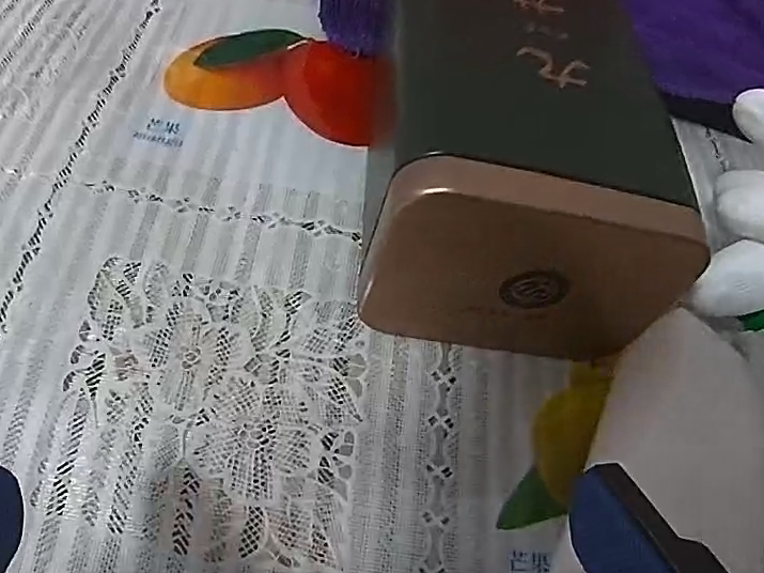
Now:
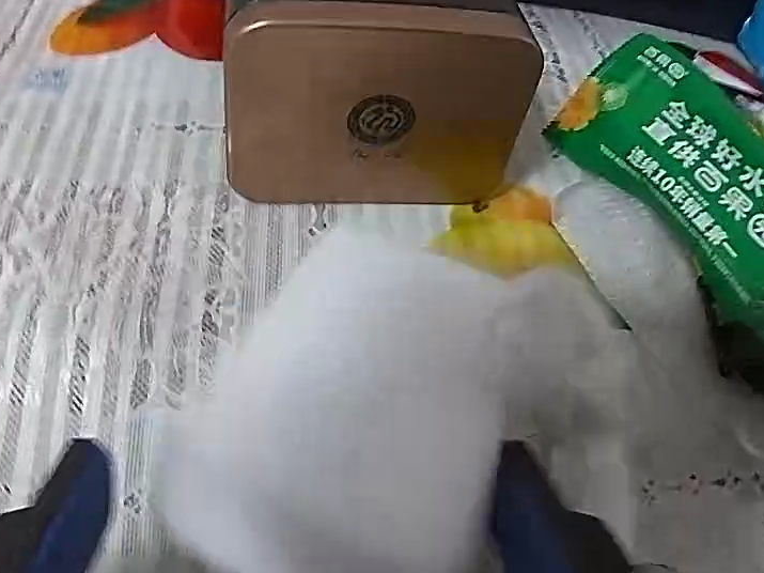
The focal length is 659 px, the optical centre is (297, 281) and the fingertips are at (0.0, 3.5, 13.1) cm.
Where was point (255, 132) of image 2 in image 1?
[402, 283]
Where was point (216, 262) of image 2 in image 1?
[336, 400]
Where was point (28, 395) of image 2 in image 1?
[129, 525]
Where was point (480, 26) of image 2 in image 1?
[666, 222]
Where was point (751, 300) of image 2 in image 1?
out of view
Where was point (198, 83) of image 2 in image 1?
[327, 170]
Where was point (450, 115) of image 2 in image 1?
[605, 295]
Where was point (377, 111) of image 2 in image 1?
[533, 283]
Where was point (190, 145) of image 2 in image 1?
[317, 250]
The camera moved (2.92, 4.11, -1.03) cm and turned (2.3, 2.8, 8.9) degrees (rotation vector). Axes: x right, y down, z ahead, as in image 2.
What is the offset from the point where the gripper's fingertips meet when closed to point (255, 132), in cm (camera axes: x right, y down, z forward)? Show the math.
In image 1: (402, 283)
Lens distortion: small
Without the rotation = (402, 283) rotated by (-2.3, -2.8, -8.9) degrees = (370, 296)
Disparity in y = 296 − 132 = 164 px
Pixels from centre = 296 − 281 = 15 px
Depth = (focal length × move down − pixels from centre × move ahead) ÷ disparity = (659 × 4.11 − 15 × (-1.03)) ÷ 164 = (2708.49 − (-15.45)) ÷ 164 = 2723.94 ÷ 164 = 16.6 cm
Right of the camera = (x − centre x) × depth ÷ focal length = (255 − 297) × 16.6 ÷ 659 = -1.1 cm
Down from the camera = (y − centre y) × depth ÷ focal length = (132 − 281) × 16.6 ÷ 659 = -3.8 cm
Offset = (right, down, depth) − fingertips = (-1.1, -3.8, 16.6) − (0.0, 3.5, 13.1) = (-1.1, -7.3, 3.5) cm
Between the fingers? no
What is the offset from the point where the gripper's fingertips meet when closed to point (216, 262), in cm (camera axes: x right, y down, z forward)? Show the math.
In image 1: (336, 400)
Lens distortion: small
Without the rotation = (336, 400) rotated by (-2.3, -2.8, -8.9) degrees = (324, 422)
Disparity in y = 422 − 262 = 160 px
Pixels from centre = 422 − 281 = 141 px
Depth = (focal length × move down − pixels from centre × move ahead) ÷ disparity = (659 × 4.11 − 141 × (-1.03)) ÷ 160 = (2708.49 − (-145.23)) ÷ 160 = 2853.72 ÷ 160 = 17.8 cm
Right of the camera = (x − centre x) × depth ÷ focal length = (216 − 297) × 17.8 ÷ 659 = -2.2 cm
Down from the camera = (y − centre y) × depth ÷ focal length = (262 − 281) × 17.8 ÷ 659 = -0.5 cm
Offset = (right, down, depth) − fingertips = (-2.2, -0.5, 17.8) − (0.0, 3.5, 13.1) = (-2.2, -4.0, 4.7) cm
Between the fingers? no
